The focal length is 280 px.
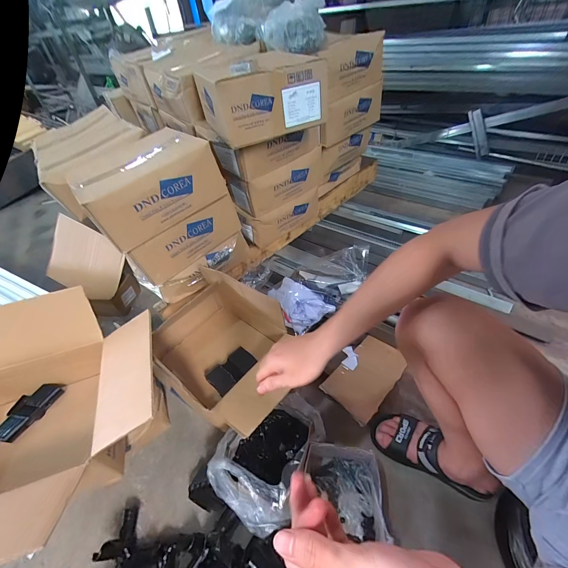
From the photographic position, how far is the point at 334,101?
0.86 meters

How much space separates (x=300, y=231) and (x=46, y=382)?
0.92 metres

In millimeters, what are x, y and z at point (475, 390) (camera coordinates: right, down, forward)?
(270, 150, 392)

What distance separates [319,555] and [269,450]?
0.53 metres

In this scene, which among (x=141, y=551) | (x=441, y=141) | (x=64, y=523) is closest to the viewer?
(x=141, y=551)

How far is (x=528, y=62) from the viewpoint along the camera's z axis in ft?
5.26

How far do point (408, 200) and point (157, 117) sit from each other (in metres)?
1.22

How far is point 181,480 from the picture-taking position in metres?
0.67

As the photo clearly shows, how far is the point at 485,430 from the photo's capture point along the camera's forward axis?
0.42m

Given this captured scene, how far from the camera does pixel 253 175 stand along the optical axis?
2.640 ft

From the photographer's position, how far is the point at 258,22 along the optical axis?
36.80 inches

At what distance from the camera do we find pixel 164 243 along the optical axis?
712mm

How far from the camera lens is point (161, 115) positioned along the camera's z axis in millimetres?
1008

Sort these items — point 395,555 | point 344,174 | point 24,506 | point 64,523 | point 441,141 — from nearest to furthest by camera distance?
point 395,555 → point 24,506 → point 64,523 → point 344,174 → point 441,141

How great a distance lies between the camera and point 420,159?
1675 mm

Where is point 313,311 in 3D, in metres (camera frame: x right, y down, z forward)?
(0.089, 0.085, 0.853)

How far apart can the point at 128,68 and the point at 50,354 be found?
0.97 meters

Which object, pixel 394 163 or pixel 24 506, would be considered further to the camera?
pixel 394 163

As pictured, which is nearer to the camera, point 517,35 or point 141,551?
point 141,551

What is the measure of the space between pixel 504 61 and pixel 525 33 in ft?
1.15

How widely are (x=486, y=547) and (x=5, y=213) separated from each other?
2.63 meters

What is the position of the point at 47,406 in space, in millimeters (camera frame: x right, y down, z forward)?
(-562, 292, 663)

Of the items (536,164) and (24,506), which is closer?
(24,506)
